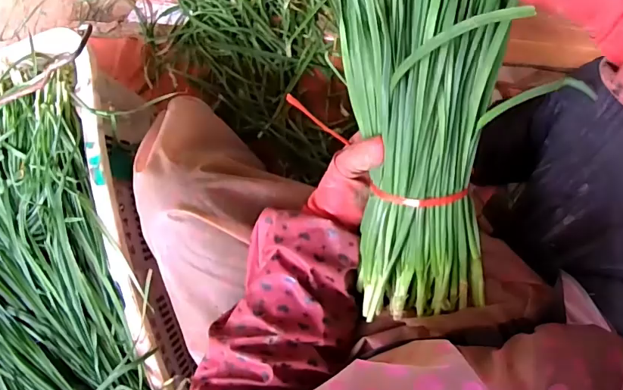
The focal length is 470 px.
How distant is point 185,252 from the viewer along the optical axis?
1.403 feet

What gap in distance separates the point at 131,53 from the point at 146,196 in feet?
1.899

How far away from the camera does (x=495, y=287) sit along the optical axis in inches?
16.94

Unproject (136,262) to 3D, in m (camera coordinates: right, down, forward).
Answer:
(-0.240, 0.097, 0.597)

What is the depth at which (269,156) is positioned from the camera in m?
0.863

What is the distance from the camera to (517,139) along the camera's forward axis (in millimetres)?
578

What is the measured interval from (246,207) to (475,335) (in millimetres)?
243

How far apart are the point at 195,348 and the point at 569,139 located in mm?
469

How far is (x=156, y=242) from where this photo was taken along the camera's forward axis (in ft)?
1.430

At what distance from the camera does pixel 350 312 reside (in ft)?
1.429

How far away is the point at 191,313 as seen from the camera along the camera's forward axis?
448mm

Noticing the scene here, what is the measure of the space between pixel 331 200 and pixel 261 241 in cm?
7.7

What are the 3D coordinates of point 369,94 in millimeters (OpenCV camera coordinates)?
(45, -78, 353)

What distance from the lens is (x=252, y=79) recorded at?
33.16 inches

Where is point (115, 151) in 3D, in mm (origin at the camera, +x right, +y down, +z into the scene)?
(-282, -47, 619)

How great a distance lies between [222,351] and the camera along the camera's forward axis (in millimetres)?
385
